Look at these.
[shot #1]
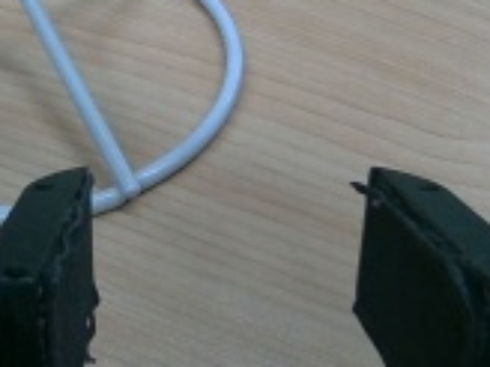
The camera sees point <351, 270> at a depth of 0.173 m.
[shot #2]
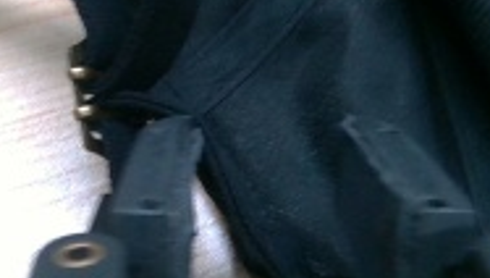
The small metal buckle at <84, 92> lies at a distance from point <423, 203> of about 0.081 m.
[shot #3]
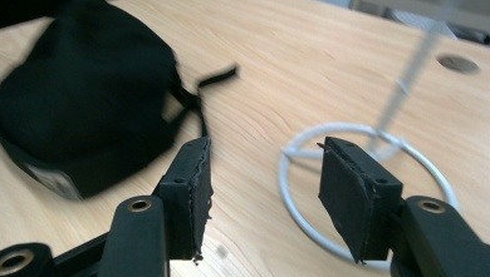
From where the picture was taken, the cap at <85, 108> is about 0.192 m away.
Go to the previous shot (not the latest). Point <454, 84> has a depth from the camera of 0.138 m.
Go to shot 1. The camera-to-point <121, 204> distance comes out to 0.174 m.
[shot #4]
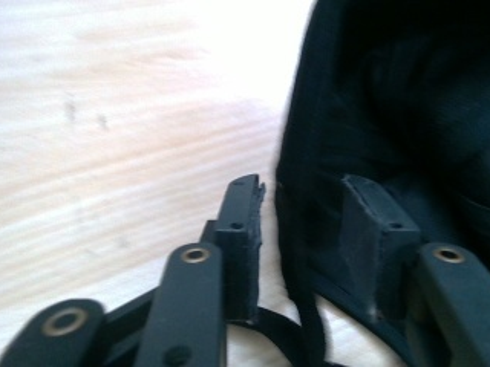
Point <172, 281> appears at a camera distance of 0.062 m.
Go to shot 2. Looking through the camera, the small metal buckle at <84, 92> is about 0.127 m away.
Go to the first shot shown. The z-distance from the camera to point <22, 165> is 0.180 m.
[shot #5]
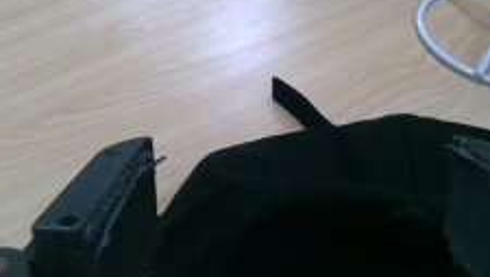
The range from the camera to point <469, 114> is 0.296 m.
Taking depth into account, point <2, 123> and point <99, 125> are 0.062 m apart.
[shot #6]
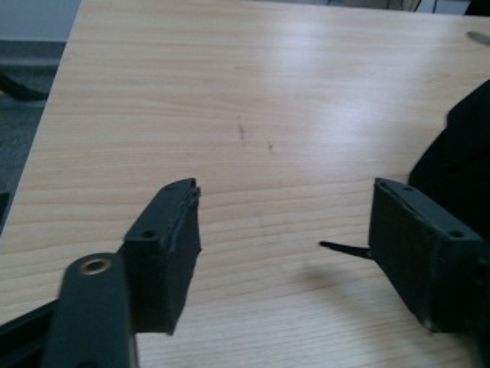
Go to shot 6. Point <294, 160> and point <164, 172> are 0.096 m apart.
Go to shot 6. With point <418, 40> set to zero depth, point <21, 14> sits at 0.816 m.
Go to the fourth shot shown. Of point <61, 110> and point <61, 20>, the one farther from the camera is point <61, 20>.
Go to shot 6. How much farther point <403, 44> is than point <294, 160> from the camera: 0.176 m.
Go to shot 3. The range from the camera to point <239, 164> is 0.235 m.
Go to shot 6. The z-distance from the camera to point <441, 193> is 0.182 m.
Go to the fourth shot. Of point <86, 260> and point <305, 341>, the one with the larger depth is point <86, 260>.
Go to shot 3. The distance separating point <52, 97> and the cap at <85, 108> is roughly 0.023 m.
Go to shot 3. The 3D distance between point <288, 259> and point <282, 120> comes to 0.141 m.
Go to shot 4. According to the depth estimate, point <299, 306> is 0.160 m from the camera.
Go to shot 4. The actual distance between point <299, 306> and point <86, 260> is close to 0.113 m.
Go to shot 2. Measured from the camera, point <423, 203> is 0.075 m away.
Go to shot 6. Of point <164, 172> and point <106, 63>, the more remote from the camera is point <106, 63>.
